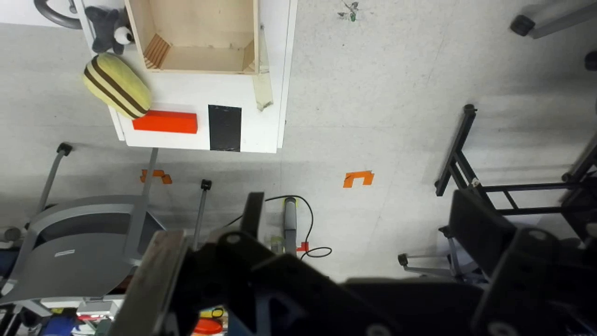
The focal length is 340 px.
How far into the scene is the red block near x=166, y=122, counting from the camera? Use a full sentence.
The depth of the red block near x=166, y=122 is 1.6 ft.
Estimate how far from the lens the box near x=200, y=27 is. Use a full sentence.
The photo places the box near x=200, y=27 at a depth of 1.4 ft.
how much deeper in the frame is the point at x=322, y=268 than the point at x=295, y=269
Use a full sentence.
The point at x=322, y=268 is more remote from the camera than the point at x=295, y=269 by 7.1 ft.
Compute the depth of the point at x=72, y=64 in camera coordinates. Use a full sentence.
From where the picture was taken, the point at x=72, y=64 is about 4.3 ft away.
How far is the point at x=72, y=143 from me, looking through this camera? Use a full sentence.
The camera is separated from the point at x=72, y=143 by 5.1 ft.
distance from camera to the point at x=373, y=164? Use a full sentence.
The camera sees the point at x=373, y=164 at a depth of 5.4 ft.
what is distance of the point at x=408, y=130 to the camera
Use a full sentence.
Along the camera's viewing axis, the point at x=408, y=130 is 5.0 ft out.
